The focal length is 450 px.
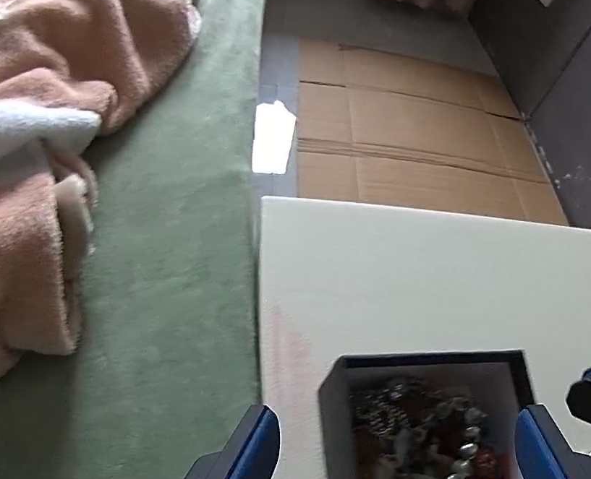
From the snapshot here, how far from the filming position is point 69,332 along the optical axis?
0.233 meters

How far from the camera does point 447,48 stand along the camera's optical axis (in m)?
1.409

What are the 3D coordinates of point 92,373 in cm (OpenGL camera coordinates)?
(-12.2, -7.2, -23.2)

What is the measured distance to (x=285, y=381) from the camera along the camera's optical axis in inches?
9.63

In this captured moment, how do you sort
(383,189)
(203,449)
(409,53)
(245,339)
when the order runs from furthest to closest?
1. (409,53)
2. (383,189)
3. (245,339)
4. (203,449)

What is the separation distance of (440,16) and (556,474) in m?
1.834

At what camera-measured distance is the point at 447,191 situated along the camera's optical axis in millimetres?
982

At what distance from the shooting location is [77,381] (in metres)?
0.228

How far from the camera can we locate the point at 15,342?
0.676 ft

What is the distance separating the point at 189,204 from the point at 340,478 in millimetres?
205

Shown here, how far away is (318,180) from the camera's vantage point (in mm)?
947

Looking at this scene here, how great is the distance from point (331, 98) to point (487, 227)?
2.849ft

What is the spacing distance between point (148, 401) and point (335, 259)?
15.1 centimetres

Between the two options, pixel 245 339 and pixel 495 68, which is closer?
pixel 245 339

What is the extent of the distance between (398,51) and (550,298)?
1.219 m

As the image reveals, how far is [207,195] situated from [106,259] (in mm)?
85

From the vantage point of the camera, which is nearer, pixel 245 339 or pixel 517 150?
pixel 245 339

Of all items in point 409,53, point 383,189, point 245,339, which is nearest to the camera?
point 245,339

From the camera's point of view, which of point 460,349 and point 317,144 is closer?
point 460,349

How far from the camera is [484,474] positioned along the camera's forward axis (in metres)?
0.196

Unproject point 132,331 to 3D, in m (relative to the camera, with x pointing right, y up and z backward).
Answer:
(-0.100, -0.051, -0.251)

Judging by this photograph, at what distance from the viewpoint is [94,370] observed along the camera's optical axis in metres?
0.233

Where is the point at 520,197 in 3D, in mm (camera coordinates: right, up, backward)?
(555, 117, -1013)
